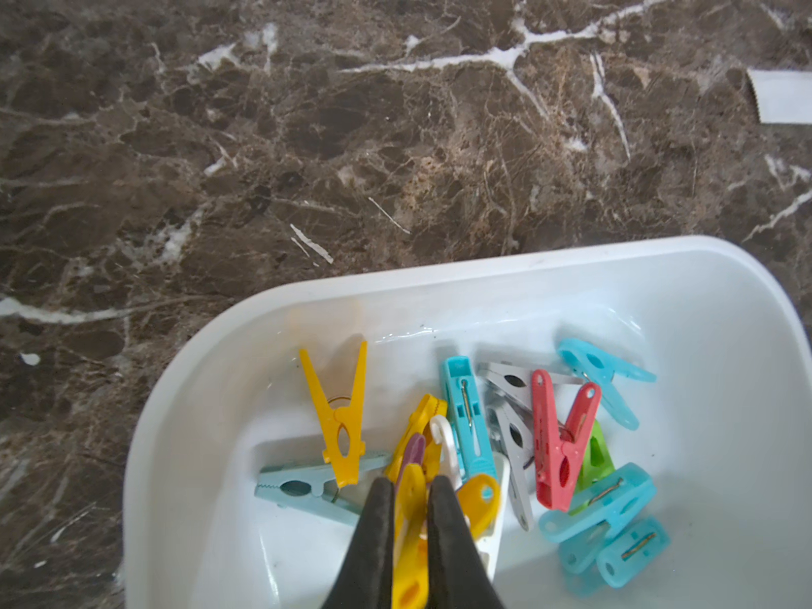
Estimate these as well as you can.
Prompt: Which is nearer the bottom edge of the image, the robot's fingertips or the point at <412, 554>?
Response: the point at <412, 554>

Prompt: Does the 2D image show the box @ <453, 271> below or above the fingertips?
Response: above

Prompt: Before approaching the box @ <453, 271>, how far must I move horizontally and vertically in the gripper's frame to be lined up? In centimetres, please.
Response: 1.4 cm right, 4.8 cm up

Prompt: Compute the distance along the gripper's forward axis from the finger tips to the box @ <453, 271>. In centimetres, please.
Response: 3.9 cm

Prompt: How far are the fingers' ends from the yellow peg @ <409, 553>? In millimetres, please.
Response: 13 mm

